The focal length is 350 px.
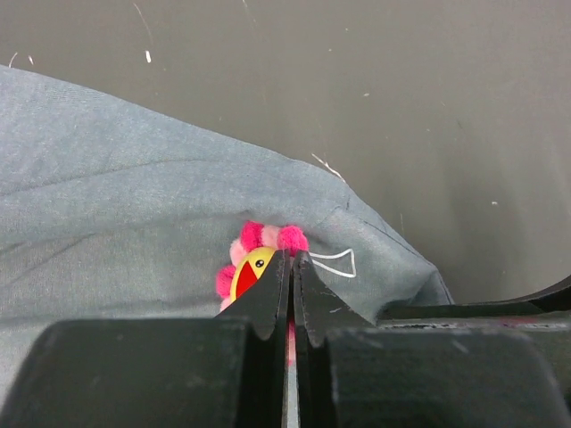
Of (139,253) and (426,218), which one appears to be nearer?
(139,253)

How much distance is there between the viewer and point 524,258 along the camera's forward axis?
24.4 cm

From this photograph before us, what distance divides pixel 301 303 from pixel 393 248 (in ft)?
0.387

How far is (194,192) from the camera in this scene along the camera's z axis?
0.175 metres

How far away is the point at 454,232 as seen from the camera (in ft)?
0.771

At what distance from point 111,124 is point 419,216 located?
0.195 metres

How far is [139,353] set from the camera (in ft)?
0.107

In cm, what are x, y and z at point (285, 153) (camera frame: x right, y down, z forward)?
(-0.3, -3.8, 21.8)

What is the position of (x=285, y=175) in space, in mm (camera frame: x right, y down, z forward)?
(-2, -23, 207)

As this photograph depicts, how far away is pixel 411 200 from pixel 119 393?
0.225 metres

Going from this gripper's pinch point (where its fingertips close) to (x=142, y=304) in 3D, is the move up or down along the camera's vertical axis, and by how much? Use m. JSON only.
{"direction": "down", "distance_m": 0.027}

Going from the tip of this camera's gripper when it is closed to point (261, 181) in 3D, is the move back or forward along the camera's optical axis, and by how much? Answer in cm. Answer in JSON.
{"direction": "forward", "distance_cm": 4.2}

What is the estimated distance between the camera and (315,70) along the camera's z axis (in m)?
0.236

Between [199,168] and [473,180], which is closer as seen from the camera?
[199,168]

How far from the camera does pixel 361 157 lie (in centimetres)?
23.0

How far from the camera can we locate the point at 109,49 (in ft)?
0.674

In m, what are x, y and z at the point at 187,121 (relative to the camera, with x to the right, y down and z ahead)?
(-0.061, -0.056, 0.208)

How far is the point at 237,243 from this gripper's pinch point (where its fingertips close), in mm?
44

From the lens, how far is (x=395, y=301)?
0.201m

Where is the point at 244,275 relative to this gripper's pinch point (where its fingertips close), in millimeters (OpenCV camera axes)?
(-22, 9, 8)

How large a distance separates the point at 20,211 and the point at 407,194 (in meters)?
0.216

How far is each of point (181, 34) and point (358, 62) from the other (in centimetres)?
12.0

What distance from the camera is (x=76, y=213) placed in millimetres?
164

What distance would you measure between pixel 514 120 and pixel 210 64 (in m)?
0.232

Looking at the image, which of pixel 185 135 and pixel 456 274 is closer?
pixel 185 135

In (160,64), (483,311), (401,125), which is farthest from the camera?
(401,125)

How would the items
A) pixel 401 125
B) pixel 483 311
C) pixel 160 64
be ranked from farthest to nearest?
pixel 401 125 > pixel 160 64 > pixel 483 311
